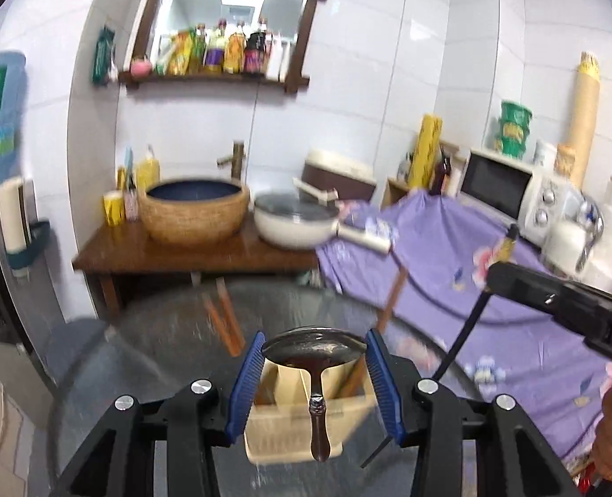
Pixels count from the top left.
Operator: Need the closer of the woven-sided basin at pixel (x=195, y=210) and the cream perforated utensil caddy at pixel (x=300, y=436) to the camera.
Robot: The cream perforated utensil caddy.
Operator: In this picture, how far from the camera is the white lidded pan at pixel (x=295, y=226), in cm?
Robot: 79.9cm.
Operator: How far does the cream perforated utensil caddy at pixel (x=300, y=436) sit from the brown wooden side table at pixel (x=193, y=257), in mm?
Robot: 612mm.
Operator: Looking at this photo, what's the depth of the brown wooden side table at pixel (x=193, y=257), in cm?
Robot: 74.0cm.
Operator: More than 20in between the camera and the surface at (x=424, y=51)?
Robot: Yes.
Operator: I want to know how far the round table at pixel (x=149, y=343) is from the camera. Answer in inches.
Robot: 17.0in.
